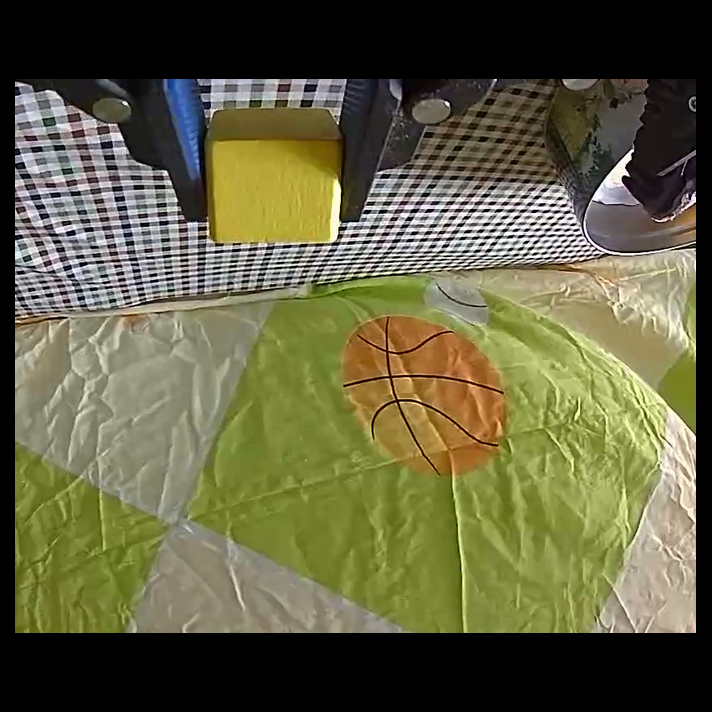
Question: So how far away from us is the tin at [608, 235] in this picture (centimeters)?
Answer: 37.3 cm.

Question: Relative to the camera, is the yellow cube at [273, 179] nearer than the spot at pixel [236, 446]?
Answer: Yes.

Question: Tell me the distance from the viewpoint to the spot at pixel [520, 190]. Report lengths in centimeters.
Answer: 39.0 cm.

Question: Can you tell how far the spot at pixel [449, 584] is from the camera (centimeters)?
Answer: 42.6 cm.

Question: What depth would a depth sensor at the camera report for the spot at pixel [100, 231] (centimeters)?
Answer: 31.7 cm.

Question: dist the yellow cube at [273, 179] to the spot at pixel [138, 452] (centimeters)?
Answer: 37.6 cm.

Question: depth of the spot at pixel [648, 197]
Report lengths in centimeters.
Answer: 16.4 cm.

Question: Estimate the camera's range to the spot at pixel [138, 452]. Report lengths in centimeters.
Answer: 40.9 cm.

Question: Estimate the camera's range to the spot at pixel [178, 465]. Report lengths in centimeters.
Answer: 41.4 cm.

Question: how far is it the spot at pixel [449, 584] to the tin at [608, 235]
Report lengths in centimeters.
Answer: 33.2 cm.

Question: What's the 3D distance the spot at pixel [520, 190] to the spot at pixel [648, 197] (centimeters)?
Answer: 24.0 cm.

